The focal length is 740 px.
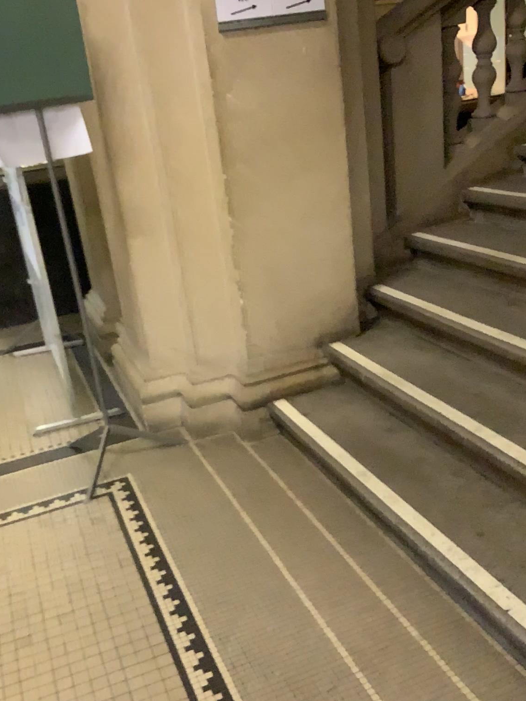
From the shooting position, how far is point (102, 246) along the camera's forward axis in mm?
4059

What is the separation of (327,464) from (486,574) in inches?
33.3

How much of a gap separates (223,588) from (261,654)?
1.03 ft

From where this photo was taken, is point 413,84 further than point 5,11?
Yes

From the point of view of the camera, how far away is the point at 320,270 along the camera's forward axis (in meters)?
3.14

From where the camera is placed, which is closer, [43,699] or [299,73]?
[43,699]

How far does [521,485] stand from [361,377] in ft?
3.07

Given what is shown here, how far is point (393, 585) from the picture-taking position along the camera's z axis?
2.17 m

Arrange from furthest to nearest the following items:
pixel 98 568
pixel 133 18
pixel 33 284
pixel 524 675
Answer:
pixel 33 284
pixel 133 18
pixel 98 568
pixel 524 675

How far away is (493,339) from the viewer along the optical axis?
2611mm

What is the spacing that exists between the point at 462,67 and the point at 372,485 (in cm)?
227

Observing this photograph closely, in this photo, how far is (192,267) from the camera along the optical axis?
10.2 ft

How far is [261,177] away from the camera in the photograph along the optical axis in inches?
114

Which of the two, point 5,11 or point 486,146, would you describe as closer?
point 5,11

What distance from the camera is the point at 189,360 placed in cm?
325

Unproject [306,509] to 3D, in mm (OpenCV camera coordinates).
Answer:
(153, 557, 2599)

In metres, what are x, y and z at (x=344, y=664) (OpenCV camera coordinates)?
(0.21, 0.81, 1.89)

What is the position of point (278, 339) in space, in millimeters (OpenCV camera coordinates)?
(67, -44, 3140)

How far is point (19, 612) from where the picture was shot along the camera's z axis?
87.4 inches

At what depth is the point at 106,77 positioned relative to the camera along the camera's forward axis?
2.97 metres

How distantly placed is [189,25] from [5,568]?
79.3 inches

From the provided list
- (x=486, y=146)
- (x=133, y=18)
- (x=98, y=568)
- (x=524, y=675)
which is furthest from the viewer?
(x=486, y=146)

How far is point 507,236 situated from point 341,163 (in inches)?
32.2
